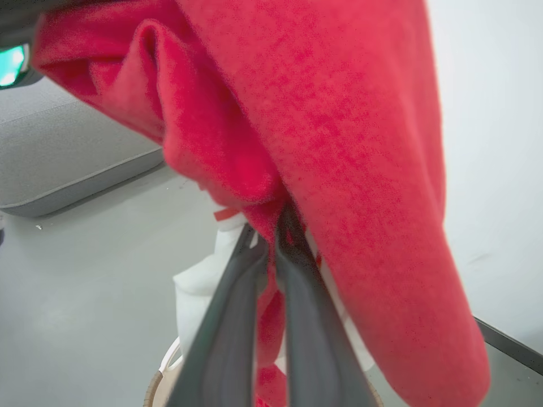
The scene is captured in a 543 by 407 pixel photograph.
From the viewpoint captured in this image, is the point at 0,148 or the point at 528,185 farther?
the point at 0,148

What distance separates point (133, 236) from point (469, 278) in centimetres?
66.3

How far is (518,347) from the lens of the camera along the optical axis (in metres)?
0.507

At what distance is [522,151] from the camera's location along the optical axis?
1.274ft

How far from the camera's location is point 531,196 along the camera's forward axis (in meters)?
0.404

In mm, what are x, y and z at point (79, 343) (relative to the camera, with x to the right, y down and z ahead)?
(-316, 233, 443)

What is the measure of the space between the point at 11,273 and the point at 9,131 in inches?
11.24

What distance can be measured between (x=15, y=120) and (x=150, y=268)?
1.320 feet

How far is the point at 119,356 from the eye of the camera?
42.4cm

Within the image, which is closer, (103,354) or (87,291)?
(103,354)

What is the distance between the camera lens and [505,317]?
50.4cm

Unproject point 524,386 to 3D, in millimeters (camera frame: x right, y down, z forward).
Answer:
(464, 336, 512)

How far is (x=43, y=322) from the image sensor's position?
471 mm

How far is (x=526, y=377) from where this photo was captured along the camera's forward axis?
0.514m

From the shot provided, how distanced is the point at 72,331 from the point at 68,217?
0.913 ft

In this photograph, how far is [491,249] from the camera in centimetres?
47.2

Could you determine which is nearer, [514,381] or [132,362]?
[132,362]
